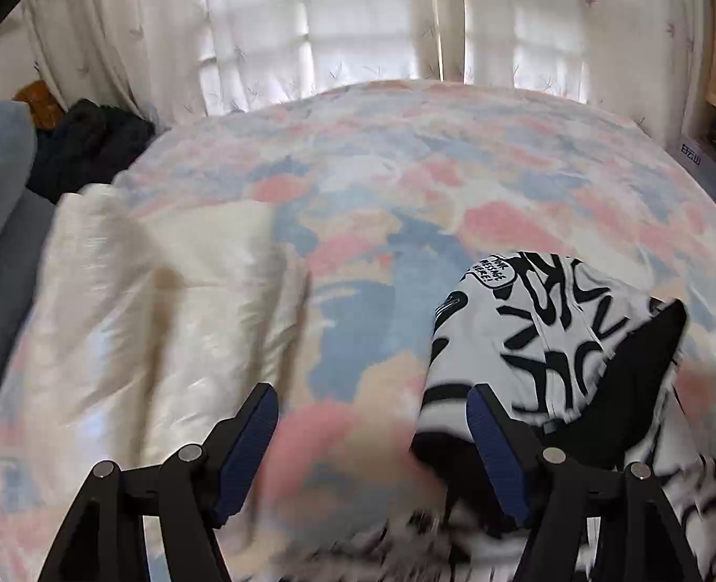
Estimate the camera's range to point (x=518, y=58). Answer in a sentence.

The z-distance from the camera to point (x=518, y=58) is 74.7 cm.

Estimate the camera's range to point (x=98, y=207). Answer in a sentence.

The z-distance from the camera to point (x=98, y=207) is 15.2 cm.

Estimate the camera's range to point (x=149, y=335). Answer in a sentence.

The z-distance from the camera to point (x=149, y=335) is 18.1 cm.

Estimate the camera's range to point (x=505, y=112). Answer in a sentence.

The z-distance from the camera to point (x=505, y=112) is 61.6 cm.

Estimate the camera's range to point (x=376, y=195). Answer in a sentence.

The z-distance from the camera to point (x=376, y=195) is 43.6 cm.

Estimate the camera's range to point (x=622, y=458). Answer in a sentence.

The z-distance from the camera to point (x=622, y=458) is 16.1 cm.

